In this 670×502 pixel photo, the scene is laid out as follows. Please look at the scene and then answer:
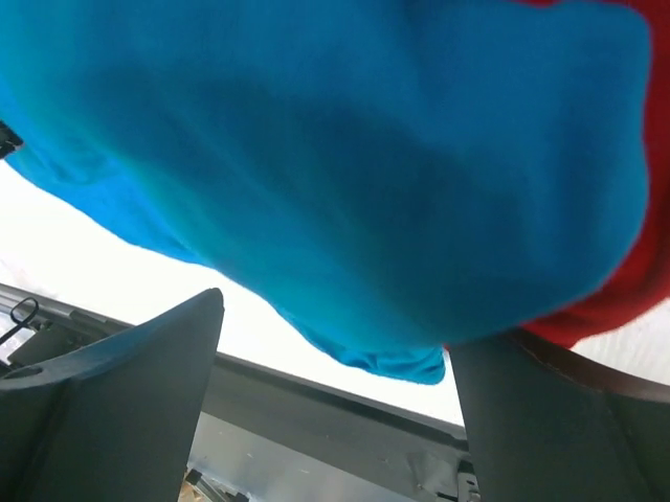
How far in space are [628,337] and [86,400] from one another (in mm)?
209

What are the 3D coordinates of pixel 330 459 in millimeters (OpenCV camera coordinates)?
(-10, 208, 411)

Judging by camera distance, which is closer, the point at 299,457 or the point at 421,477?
the point at 421,477

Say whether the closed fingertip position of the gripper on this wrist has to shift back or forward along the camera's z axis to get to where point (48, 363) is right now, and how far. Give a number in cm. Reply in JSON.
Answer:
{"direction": "back", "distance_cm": 6.4}

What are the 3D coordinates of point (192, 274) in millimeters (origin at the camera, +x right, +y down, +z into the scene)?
(-107, 18, 301)

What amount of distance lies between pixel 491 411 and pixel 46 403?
0.106m

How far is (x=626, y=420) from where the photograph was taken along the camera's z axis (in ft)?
0.216

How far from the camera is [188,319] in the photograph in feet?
0.418

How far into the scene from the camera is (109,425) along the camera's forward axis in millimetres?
85

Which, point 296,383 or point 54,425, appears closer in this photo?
point 54,425

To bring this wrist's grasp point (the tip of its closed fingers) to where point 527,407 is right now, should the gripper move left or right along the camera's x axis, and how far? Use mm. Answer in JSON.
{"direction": "right", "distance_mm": 46}

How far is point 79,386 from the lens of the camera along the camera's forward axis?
75 millimetres

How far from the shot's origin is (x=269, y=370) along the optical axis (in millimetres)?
350

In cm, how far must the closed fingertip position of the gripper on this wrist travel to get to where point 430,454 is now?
23.2

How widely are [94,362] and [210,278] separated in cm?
21.1

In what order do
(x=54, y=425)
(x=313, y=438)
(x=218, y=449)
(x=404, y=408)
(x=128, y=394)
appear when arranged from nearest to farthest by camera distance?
(x=54, y=425) < (x=128, y=394) < (x=404, y=408) < (x=313, y=438) < (x=218, y=449)

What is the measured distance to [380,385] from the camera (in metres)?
0.296

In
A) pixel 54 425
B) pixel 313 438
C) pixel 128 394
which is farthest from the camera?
pixel 313 438

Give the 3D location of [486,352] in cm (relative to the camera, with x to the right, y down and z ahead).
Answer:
(4.5, 3.2, 12.8)

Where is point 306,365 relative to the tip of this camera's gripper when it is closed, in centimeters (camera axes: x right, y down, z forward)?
(-2.4, 7.1, 17.0)

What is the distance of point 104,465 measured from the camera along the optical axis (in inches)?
3.29

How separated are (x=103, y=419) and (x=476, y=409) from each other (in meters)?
0.108

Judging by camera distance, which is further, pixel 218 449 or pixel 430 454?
pixel 218 449

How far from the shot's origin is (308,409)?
361mm

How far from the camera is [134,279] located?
1.125 feet

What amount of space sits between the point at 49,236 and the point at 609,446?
413 millimetres

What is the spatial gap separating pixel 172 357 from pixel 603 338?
18.6cm
